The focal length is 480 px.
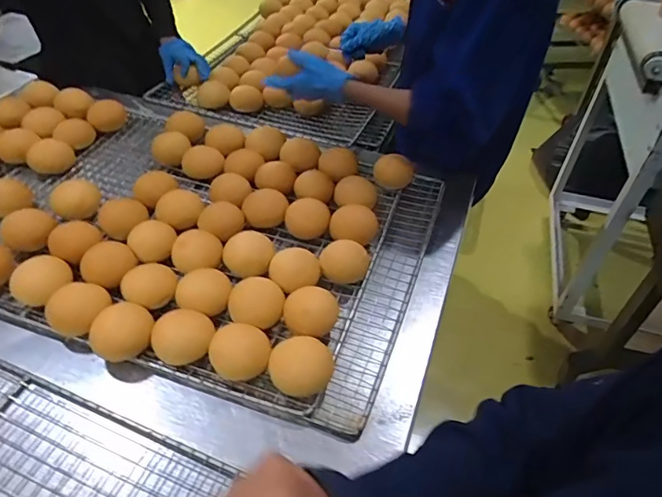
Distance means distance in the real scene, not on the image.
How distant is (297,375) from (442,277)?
29.9cm

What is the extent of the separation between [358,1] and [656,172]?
95.7cm

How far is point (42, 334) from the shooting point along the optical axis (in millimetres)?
667

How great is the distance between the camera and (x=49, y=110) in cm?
98.2

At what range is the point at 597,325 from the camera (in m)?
1.587

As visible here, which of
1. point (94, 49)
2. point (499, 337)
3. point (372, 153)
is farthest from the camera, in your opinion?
point (499, 337)

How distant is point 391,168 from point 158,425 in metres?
0.549

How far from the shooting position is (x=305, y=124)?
1.105m

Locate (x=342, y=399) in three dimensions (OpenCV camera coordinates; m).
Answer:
(0.014, 0.192, 0.608)

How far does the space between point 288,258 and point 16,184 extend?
497 mm

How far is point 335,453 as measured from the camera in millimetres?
568

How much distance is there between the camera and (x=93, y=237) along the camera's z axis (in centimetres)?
74.5

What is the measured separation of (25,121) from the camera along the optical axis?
96.1 centimetres

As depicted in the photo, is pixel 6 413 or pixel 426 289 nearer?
pixel 6 413

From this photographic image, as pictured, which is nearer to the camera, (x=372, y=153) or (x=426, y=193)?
(x=426, y=193)

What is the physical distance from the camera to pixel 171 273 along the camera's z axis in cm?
71.8

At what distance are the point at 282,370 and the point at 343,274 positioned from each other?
0.195 metres

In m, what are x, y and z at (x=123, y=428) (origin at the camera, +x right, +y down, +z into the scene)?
(-0.251, 0.217, 0.578)

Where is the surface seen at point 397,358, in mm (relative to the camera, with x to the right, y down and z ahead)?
(89, 148, 645)

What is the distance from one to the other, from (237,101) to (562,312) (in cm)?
121.5

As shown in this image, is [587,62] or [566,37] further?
[587,62]

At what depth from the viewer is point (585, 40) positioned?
2076mm

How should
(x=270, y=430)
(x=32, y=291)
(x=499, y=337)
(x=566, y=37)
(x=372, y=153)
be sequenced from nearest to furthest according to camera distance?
1. (x=270, y=430)
2. (x=32, y=291)
3. (x=372, y=153)
4. (x=499, y=337)
5. (x=566, y=37)
